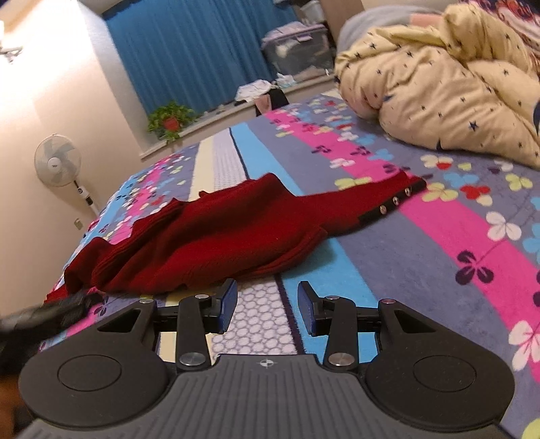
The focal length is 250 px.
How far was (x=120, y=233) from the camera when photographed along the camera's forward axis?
2.520ft

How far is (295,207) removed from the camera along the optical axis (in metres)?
0.402

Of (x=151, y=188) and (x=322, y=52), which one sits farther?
(x=322, y=52)

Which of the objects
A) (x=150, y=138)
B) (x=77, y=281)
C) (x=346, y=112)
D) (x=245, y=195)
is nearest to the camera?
(x=245, y=195)

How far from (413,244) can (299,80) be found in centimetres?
197.3

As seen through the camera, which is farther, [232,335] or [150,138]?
[150,138]

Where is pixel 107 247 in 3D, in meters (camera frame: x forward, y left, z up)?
(0.639, 0.472, -0.061)

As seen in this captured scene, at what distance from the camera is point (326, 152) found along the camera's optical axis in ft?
2.316

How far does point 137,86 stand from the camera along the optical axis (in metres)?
2.072

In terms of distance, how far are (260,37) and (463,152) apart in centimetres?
239.8

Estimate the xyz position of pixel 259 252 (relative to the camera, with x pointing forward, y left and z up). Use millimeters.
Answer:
(358, 11, -37)

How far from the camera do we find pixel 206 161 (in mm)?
1049

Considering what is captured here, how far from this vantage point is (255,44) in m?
2.050

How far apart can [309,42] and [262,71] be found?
66.9 cm

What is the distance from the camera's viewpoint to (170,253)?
43.1cm

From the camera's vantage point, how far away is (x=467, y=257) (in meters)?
0.259

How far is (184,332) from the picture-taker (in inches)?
2.75

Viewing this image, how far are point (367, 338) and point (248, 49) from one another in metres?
2.646

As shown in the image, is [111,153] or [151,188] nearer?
[151,188]

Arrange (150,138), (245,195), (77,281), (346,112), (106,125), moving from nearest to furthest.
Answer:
(245,195), (77,281), (346,112), (106,125), (150,138)

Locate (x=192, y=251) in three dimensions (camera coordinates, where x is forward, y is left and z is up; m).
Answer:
(0.397, 0.121, -0.041)

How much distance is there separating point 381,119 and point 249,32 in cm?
215.9

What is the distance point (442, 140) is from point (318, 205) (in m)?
0.362
